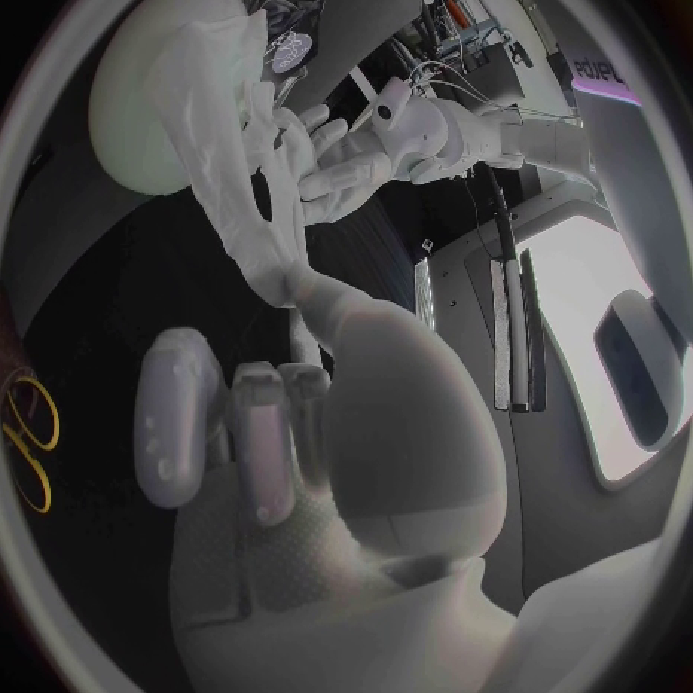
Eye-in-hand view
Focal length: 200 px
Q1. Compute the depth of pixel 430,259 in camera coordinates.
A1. about 2.65 metres

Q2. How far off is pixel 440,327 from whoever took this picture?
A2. about 1.85 metres

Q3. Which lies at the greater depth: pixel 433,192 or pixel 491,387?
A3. pixel 433,192

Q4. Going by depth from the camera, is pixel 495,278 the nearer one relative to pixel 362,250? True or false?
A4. true

